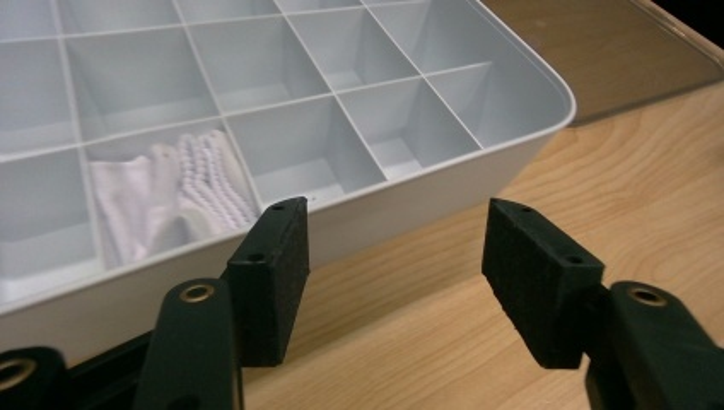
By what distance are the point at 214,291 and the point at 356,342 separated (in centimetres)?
20.6

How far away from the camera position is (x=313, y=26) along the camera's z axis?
0.30 metres

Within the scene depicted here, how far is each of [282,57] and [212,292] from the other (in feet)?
0.90

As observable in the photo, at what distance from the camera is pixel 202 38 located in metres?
0.27

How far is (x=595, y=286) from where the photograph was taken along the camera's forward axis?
0.07 metres

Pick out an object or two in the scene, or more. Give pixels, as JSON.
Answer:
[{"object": "white cloth", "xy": [175, 200]}]

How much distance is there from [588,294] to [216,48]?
11.44 inches

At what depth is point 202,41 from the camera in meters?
0.27

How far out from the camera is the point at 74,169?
0.21 meters

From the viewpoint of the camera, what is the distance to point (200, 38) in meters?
0.27

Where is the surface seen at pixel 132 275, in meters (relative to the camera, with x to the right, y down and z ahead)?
(-0.093, 0.029, 0.149)

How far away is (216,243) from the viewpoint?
0.16 metres

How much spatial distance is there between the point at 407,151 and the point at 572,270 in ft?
0.83

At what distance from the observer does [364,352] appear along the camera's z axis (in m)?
0.26

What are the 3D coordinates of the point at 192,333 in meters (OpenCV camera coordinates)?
(-0.027, 0.021, 0.059)

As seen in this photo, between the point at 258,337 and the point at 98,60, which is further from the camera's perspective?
the point at 98,60
